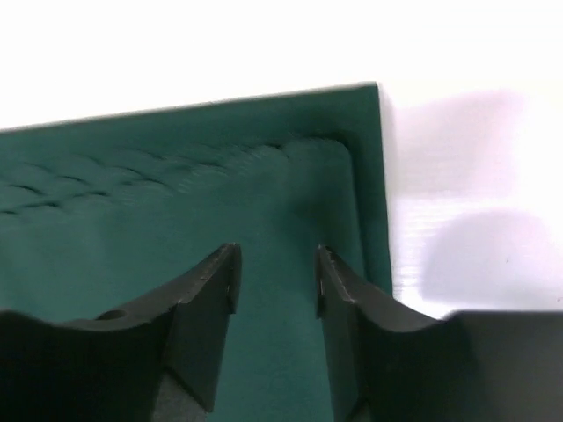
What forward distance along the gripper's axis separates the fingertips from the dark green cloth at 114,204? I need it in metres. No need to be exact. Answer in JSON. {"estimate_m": 0.04}
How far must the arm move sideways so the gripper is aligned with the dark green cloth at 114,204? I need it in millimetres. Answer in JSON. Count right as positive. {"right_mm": -92}
